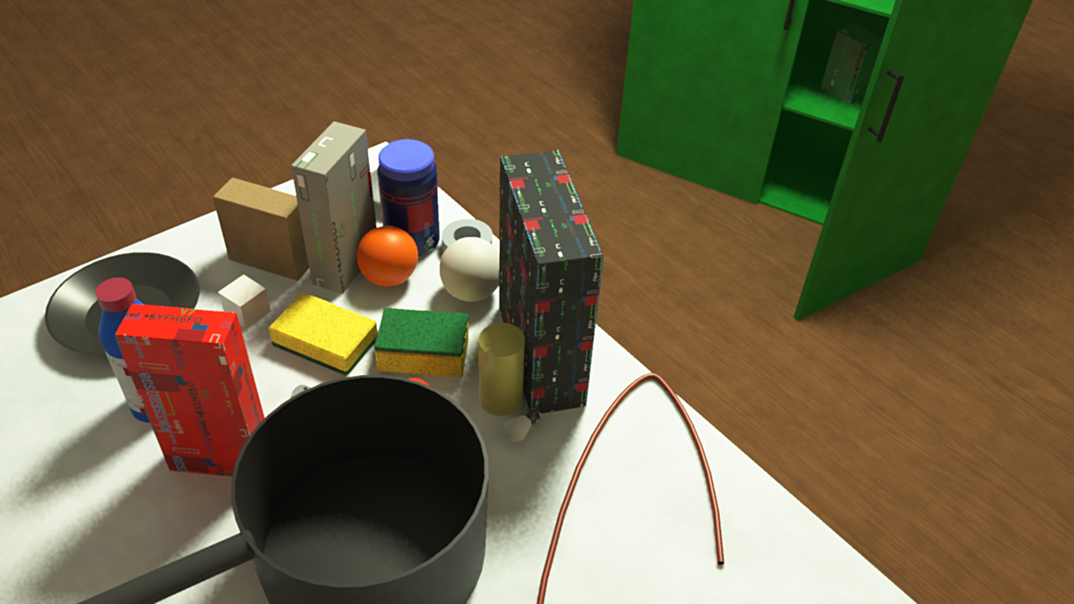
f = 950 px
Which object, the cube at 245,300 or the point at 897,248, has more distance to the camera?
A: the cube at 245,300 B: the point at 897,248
B

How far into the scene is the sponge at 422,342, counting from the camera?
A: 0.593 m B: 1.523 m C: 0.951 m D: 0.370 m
C

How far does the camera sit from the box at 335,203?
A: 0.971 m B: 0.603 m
A

